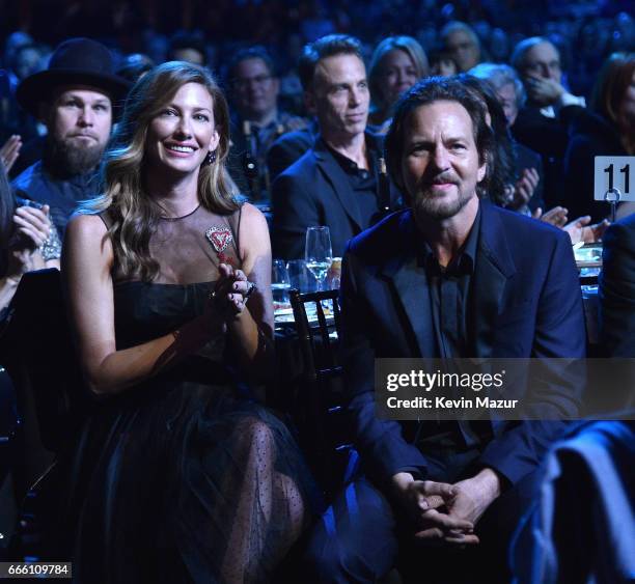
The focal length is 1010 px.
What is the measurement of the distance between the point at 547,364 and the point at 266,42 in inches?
404

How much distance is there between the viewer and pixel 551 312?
2.83m

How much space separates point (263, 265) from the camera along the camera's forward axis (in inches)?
135

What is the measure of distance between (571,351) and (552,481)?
125cm

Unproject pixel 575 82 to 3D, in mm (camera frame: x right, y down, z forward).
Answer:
(2506, -2037, 9828)

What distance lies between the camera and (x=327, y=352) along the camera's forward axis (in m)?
3.24

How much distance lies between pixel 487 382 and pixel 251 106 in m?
5.23

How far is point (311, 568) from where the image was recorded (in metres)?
2.62

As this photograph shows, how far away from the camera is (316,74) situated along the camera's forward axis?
5.41 meters

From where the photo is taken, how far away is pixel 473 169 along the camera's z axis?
2.94m

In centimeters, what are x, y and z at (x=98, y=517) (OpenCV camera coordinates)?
(-66, 68, 304)

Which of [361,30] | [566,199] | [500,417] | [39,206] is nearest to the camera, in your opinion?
[500,417]

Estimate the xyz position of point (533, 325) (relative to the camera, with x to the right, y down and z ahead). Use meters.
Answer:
(0.61, 0.09, 2.83)

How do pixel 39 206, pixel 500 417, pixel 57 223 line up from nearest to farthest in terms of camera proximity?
pixel 500 417 < pixel 39 206 < pixel 57 223

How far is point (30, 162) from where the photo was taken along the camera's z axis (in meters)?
6.15

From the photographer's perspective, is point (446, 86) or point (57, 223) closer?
point (446, 86)

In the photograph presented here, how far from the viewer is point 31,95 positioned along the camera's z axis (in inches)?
212

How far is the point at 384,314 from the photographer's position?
2908 mm

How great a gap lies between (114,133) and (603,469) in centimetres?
237

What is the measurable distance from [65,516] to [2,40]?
35.1 feet

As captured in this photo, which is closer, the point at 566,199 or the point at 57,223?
the point at 57,223

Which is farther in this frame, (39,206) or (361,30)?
(361,30)

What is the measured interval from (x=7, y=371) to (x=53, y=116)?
7.69 feet
